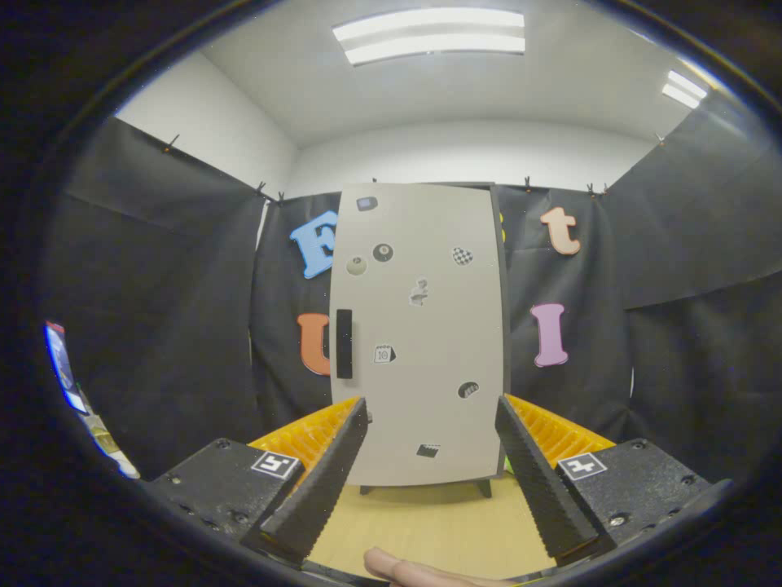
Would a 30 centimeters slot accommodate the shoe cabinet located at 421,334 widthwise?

no

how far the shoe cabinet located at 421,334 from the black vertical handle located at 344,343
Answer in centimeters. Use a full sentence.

A string stretched from the shoe cabinet located at 421,334 to the black vertical handle located at 344,343 would measure 15 centimeters.

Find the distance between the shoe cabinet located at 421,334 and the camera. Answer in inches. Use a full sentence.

The range from the camera to the shoe cabinet located at 421,334 is 21 inches.

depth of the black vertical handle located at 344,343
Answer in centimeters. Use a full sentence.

The black vertical handle located at 344,343 has a depth from the camera of 48 centimeters.

